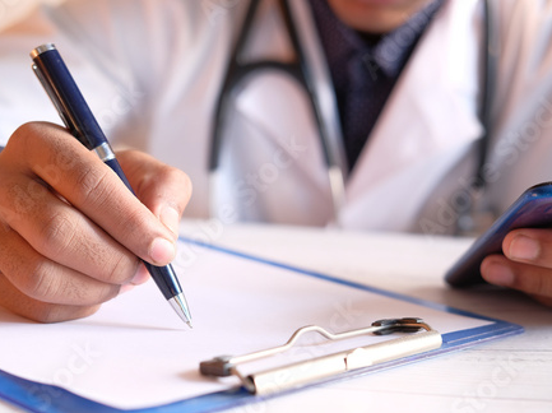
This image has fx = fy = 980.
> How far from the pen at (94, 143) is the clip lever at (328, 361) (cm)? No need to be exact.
Approx. 15 cm
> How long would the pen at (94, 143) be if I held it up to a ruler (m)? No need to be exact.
Approx. 0.14 m
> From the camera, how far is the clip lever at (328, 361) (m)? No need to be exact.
Approx. 0.39 m
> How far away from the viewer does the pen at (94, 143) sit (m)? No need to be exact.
Approx. 0.45 m
